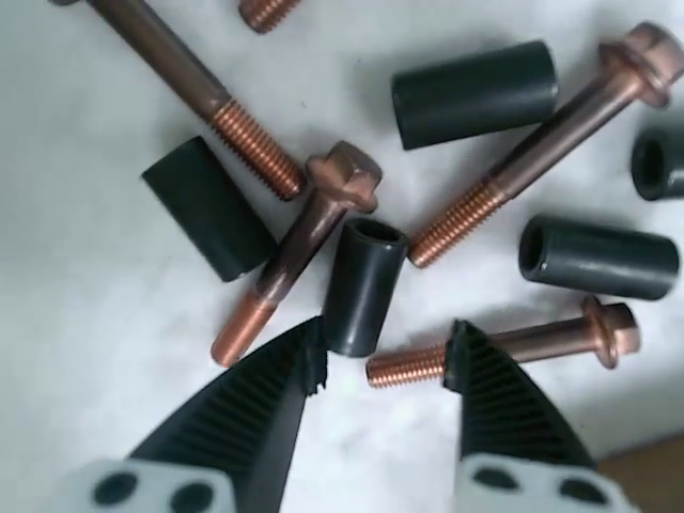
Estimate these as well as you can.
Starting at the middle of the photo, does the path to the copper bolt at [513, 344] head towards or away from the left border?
away from

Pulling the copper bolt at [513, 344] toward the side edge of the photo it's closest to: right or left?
right

